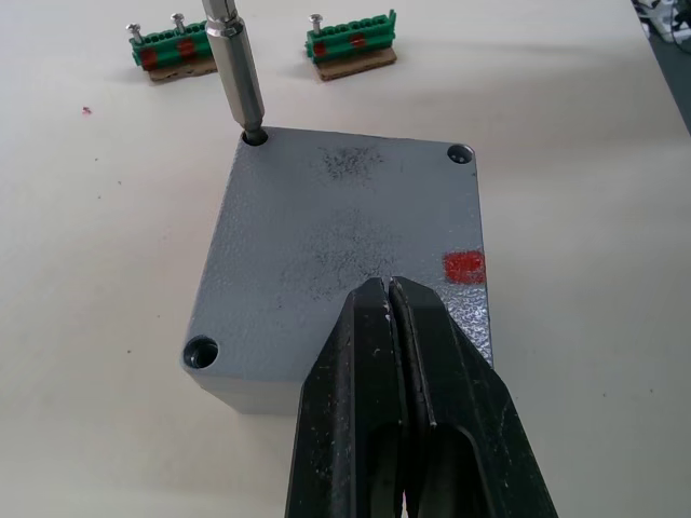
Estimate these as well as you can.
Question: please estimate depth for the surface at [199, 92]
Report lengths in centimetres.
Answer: About 20.7cm.

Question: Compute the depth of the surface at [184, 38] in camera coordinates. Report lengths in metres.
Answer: About 0.202m.

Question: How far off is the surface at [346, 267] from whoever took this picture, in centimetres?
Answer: About 10.4cm.

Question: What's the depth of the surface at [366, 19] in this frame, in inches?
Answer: About 8.2in.

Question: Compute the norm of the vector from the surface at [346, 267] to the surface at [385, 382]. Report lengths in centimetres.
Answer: About 4.5cm.

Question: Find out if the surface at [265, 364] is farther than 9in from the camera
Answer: No.

